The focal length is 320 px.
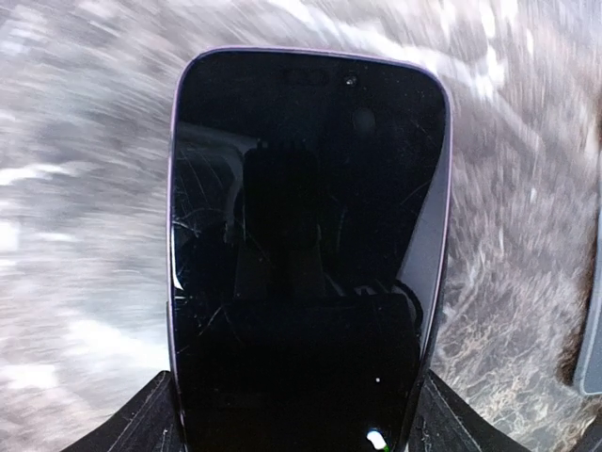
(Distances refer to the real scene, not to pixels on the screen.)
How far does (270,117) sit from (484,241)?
108 mm

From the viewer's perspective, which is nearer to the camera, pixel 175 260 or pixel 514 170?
pixel 175 260

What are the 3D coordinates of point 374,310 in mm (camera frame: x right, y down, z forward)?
(22, 22, 82)

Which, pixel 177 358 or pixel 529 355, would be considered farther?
pixel 529 355

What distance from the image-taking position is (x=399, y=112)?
0.255 ft

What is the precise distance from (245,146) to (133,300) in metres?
0.09

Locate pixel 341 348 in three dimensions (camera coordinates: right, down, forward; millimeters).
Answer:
(13, 33, 82)

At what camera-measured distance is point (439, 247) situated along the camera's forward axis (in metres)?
0.08

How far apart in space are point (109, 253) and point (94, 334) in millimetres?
38

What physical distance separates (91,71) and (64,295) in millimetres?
110

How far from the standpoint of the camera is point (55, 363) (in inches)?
4.68

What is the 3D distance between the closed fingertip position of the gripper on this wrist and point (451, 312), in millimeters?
75

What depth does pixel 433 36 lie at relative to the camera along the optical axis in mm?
131

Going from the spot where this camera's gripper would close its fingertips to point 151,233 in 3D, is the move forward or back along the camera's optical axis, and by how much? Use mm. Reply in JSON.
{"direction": "forward", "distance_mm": 30}

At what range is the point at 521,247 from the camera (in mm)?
125

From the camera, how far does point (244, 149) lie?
7.7cm

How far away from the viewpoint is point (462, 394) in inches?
4.74

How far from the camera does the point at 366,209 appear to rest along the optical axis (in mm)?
80

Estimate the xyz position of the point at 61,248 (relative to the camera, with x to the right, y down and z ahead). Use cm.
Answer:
(-10.7, 1.0, 12.3)

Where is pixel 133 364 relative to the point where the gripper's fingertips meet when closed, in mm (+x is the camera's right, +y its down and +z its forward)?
(-70, 8, 26)

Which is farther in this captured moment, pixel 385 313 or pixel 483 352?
pixel 483 352

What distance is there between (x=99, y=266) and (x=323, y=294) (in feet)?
0.33

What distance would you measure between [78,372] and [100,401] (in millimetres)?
17

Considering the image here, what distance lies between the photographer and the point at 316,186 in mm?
79

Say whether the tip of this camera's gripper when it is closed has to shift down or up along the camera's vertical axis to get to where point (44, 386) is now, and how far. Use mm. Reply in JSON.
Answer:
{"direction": "down", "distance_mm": 30}
